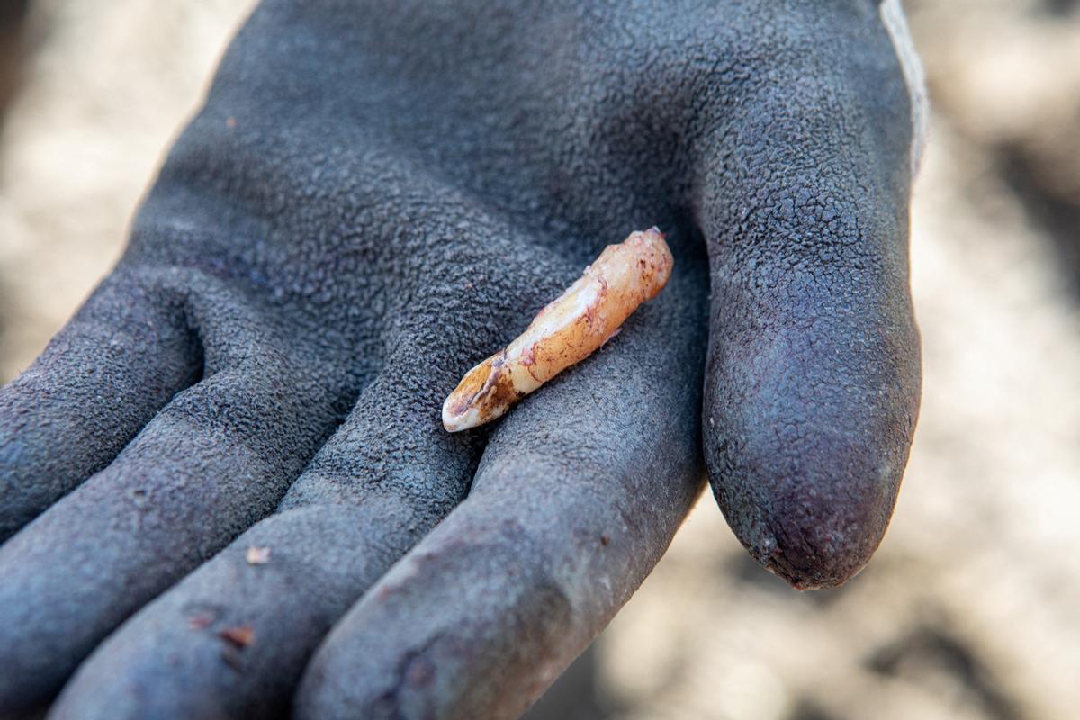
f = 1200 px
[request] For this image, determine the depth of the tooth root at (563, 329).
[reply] About 14 centimetres from the camera.
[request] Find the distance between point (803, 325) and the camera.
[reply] It's roughly 13 centimetres from the lens.
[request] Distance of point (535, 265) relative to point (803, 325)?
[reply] Around 4 centimetres.
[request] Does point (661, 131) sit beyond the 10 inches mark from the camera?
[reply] no
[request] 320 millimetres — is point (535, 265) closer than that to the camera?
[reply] yes
